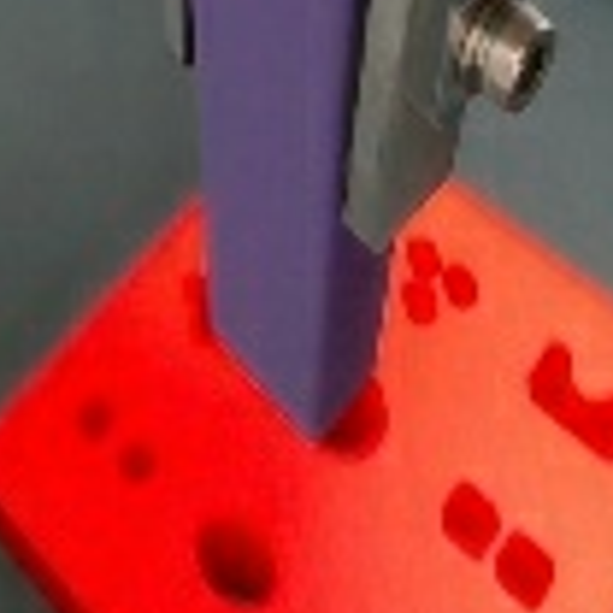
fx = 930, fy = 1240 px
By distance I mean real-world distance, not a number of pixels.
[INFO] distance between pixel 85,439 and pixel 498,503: 0.170 metres
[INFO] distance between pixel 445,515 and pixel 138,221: 0.189 metres
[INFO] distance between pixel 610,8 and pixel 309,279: 0.507 metres
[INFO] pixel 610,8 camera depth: 0.604 metres
